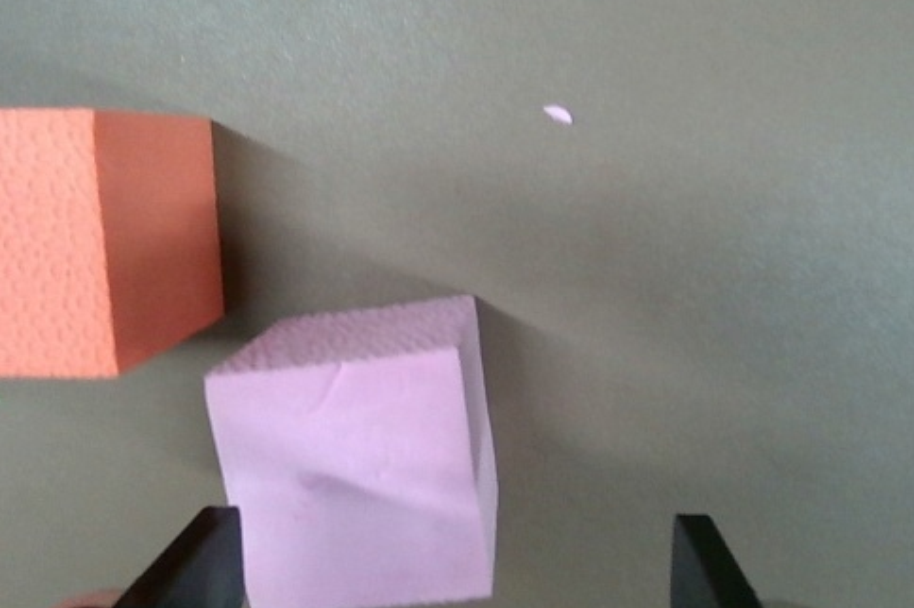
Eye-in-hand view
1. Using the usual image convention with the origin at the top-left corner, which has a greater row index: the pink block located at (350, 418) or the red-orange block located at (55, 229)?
The pink block.
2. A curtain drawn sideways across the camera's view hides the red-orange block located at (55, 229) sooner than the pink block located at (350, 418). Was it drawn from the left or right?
Left.
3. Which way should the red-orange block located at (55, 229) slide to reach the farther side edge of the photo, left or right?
Right.
